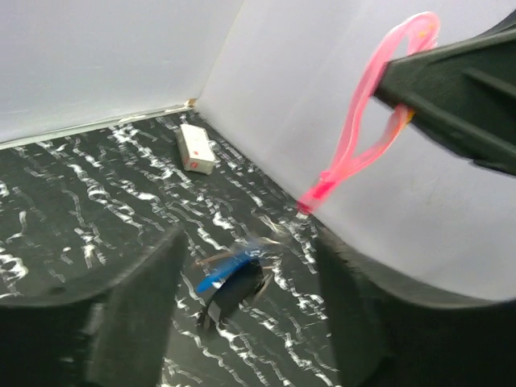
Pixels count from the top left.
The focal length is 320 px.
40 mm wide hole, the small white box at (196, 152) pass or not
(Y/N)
N
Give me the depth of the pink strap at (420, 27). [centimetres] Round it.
13 cm
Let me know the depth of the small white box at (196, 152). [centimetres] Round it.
63 cm
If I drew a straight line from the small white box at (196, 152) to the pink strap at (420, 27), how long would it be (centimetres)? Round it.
53 cm
